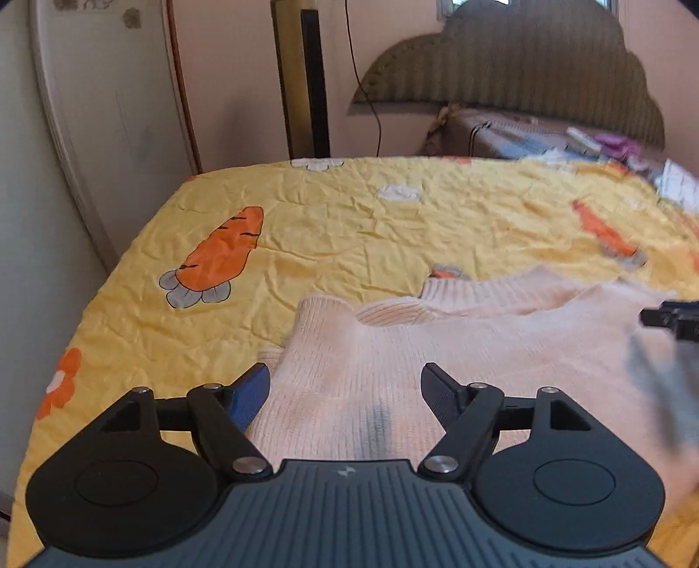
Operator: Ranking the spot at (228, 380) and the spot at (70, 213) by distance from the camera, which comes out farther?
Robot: the spot at (70, 213)
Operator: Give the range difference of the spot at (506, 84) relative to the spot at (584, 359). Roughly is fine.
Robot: 90 cm
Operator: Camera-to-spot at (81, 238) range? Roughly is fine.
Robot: 61 cm
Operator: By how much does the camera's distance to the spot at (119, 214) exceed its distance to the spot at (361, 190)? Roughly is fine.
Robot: 25 cm
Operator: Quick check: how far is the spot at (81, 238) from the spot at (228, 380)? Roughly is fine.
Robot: 70 cm
